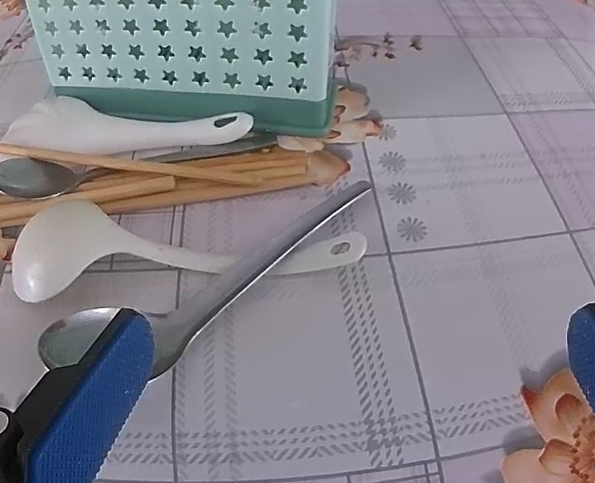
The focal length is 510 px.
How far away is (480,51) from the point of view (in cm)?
36.6

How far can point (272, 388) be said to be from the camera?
0.213 m

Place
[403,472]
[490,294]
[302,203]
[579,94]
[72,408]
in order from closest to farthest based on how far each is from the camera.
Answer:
1. [72,408]
2. [403,472]
3. [490,294]
4. [302,203]
5. [579,94]

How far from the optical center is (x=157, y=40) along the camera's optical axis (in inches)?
10.26

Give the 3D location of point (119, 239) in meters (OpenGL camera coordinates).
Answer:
(-0.092, -0.001, -0.253)

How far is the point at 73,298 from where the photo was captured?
9.45 inches

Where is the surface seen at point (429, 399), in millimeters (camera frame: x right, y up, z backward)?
(54, -69, -207)

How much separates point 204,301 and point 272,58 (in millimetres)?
131

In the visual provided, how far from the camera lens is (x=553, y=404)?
0.200 meters

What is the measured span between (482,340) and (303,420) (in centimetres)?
8.9

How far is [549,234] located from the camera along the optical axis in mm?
256

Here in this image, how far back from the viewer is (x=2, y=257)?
255 millimetres

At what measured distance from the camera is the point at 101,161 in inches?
10.98

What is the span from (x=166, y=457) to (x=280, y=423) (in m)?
0.050

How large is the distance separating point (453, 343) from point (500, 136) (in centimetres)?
15.3

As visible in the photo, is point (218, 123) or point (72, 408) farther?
point (218, 123)

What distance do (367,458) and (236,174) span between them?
164mm

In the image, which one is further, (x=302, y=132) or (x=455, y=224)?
(x=302, y=132)

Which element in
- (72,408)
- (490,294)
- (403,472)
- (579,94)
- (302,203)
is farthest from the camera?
(579,94)

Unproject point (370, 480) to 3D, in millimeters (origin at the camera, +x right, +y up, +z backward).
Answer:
(26, -96, -187)

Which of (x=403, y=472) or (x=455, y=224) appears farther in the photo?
(x=455, y=224)

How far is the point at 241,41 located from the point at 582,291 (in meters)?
0.222

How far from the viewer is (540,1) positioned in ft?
1.409
